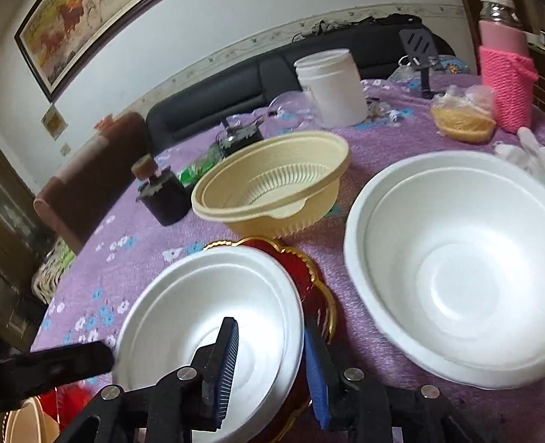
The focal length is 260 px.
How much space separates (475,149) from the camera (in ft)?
0.694

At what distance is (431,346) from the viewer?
0.353 feet

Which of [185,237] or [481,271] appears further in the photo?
[185,237]

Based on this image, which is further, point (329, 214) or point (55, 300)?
point (55, 300)

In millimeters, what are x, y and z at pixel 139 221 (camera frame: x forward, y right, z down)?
(381, -216, -6)

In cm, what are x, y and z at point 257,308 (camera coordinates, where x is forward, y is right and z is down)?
(15.4, -0.9, 5.4)

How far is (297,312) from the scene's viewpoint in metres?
0.112

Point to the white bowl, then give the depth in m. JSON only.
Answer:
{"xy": [204, 337], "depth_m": 0.164}

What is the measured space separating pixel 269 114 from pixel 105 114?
79.14 inches

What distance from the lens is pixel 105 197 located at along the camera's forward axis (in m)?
1.260

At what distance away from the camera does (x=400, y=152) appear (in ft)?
0.827

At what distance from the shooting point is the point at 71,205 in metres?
1.046

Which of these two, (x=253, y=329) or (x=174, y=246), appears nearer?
(x=253, y=329)

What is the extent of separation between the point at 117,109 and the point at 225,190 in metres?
1.963

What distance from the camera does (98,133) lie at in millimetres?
1372

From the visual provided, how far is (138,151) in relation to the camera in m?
1.543

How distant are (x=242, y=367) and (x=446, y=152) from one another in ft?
0.651

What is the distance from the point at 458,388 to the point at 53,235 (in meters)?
3.622
